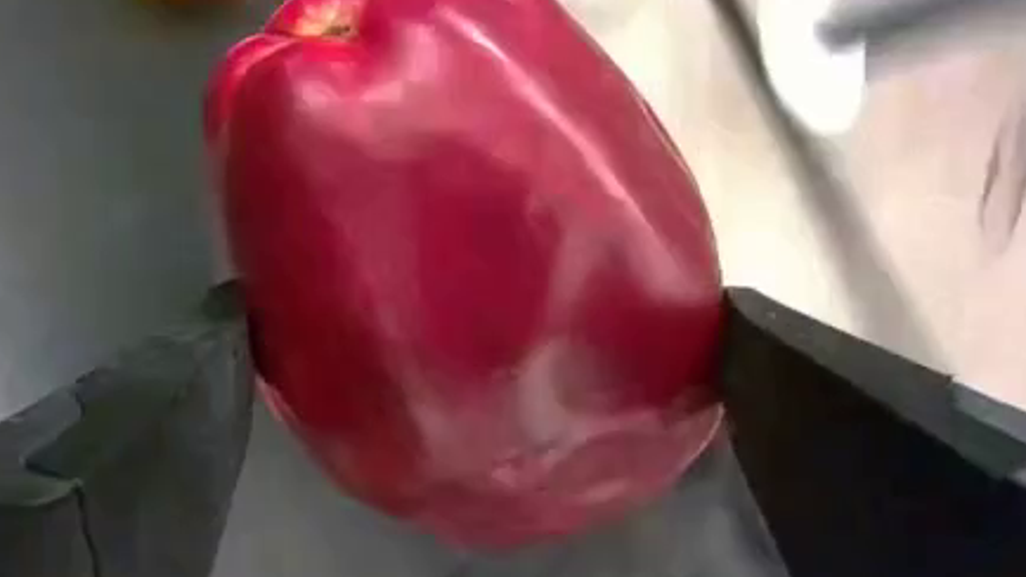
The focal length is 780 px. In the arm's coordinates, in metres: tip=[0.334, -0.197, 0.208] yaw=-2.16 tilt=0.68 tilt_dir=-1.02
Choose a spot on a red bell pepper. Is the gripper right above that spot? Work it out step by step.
Red bell pepper: pixel (471, 228)
Where the gripper would land: (507, 333)
Error right in the picture ≈ -0.012 m
Error up in the picture ≈ 0.011 m
Picture right, in the arm's axes = (cos(yaw), sin(yaw)) = (cos(-2.16), sin(-2.16)) = (-0.556, -0.831)
Picture up, in the arm's axes = (-sin(yaw), cos(yaw)) = (0.831, -0.556)
Move = error right × picture right + error up × picture up = -0.012 × (-0.556, -0.831) + 0.011 × (0.831, -0.556) = (0.016, 0.004) m
Target = tip + move = (0.334, -0.197) + (0.016, 0.004) = (0.350, -0.193) m
Length of the move = √(0.016² + 0.004²) = 0.016 m
Lined up (within 0.02 m)? 0.016 < 0.02, so yes
